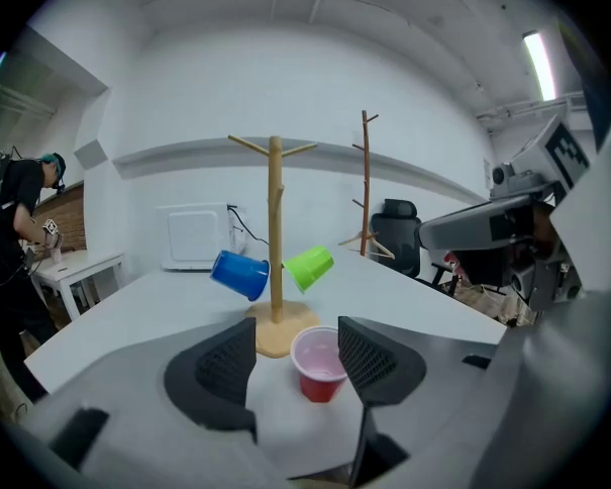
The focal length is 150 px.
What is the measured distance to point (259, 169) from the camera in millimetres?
1011

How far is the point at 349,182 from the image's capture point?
1.184 metres

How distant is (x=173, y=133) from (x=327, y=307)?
4.446ft

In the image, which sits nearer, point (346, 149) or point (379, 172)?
point (346, 149)

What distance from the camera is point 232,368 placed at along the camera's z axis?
0.060 metres

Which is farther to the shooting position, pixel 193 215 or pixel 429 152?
pixel 429 152

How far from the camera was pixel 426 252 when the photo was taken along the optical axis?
1.535 m

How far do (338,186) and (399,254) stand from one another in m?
0.783

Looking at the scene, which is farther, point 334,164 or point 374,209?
point 374,209

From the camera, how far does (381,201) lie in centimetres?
127.9

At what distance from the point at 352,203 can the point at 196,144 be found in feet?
4.175

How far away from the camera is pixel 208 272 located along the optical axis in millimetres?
511

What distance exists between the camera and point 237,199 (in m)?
1.009

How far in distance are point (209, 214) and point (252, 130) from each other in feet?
2.430

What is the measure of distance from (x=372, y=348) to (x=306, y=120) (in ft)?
4.063

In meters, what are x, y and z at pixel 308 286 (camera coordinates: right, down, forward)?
(0.005, 0.071, 0.253)

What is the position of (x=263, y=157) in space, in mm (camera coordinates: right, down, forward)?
(-307, -643, 1002)

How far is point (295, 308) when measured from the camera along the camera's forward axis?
12.59 inches

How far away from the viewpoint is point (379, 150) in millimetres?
1054

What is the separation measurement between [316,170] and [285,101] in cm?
56.1

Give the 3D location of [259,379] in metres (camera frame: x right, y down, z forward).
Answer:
(-0.060, 0.182, 0.160)

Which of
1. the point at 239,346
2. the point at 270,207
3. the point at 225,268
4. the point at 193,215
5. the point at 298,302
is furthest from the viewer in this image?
the point at 193,215

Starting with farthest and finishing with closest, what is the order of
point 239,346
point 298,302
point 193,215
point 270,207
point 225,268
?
point 193,215 → point 298,302 → point 270,207 → point 225,268 → point 239,346
